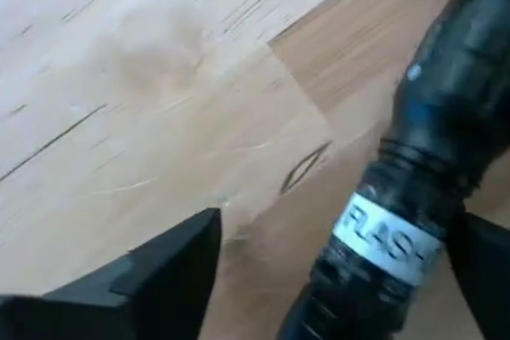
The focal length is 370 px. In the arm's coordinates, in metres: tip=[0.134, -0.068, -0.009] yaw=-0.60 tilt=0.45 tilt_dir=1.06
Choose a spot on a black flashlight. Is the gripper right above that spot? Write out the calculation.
Black flashlight: at (421, 208)
Where the gripper would land: (342, 226)
Gap right in the image ≈ 0.016 m
Gap up in the image ≈ 0.006 m
Image right, in the arm's axes = (cos(yaw), sin(yaw)) = (cos(-0.60), sin(-0.60)) = (0.825, -0.565)
Image up, in the arm's axes = (-sin(yaw), cos(yaw)) = (0.565, 0.825)
Move = gap right · image right + gap up · image up = 0.016 · (0.825, -0.565) + 0.006 · (0.565, 0.825) = (0.017, -0.004) m
New position = tip + move = (0.134, -0.068) + (0.017, -0.004) = (0.151, -0.072) m
Distance to move = √(0.017² + (-0.004)²) = 0.017 m
Lined up (within 0.02 m)? 0.017 < 0.02, so yes
